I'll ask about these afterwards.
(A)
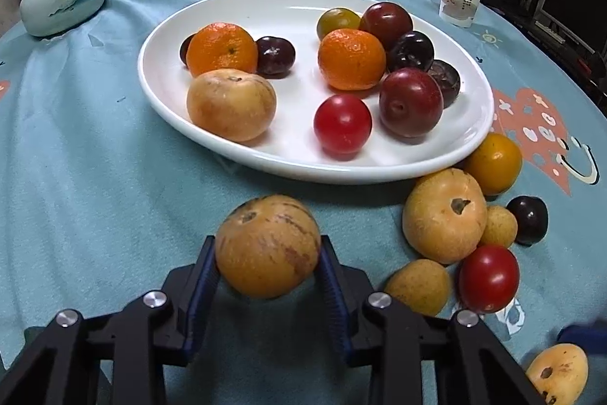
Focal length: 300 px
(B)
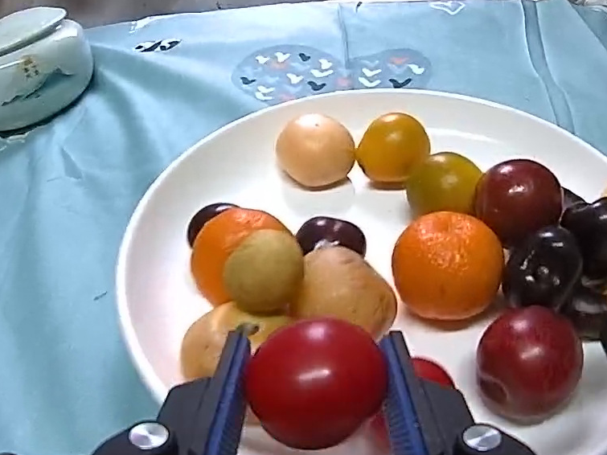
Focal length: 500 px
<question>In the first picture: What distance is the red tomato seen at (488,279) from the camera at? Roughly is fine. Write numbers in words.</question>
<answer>ten centimetres</answer>
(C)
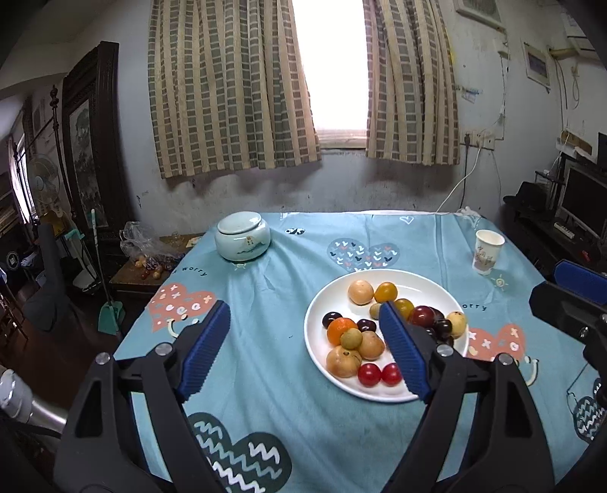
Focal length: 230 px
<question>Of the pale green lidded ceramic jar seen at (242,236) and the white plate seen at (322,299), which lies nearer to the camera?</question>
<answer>the white plate</answer>
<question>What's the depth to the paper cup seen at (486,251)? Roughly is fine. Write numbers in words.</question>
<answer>thirty-eight centimetres</answer>
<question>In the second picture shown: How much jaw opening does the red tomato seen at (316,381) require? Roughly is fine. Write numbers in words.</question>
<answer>three centimetres</answer>
